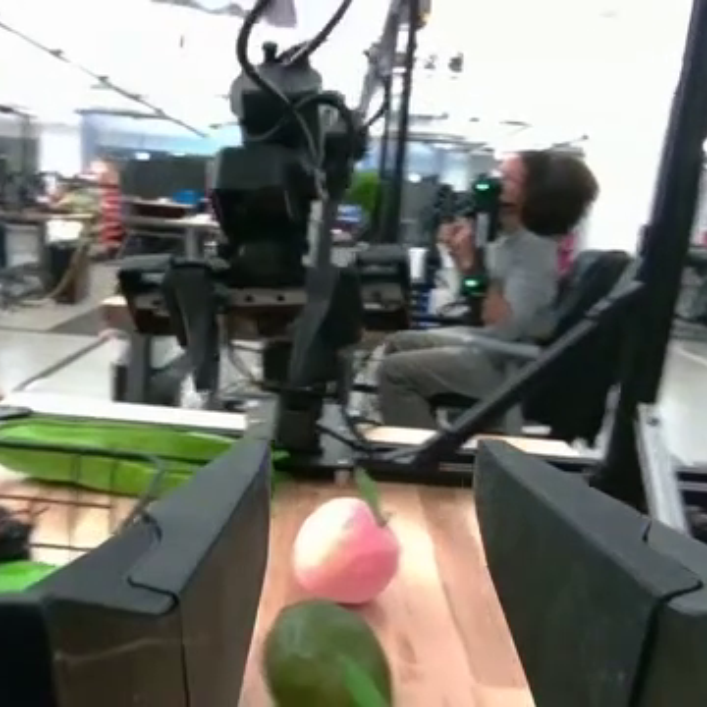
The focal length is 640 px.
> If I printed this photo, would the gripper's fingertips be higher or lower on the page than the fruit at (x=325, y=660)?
The gripper's fingertips are higher in the photo.
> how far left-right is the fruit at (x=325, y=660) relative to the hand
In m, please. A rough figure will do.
Taken left-right from the claw, the fruit at (x=325, y=660) is located 0.01 m to the left.
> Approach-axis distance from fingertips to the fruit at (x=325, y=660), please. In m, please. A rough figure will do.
The gripper's remaining advance to be level with the fruit at (x=325, y=660) is 0.17 m.
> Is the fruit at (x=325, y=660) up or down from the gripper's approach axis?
In the gripper frame, pointing straight at the fruit at (x=325, y=660) requires the gripper to move down.
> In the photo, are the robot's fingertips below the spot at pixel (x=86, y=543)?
No.
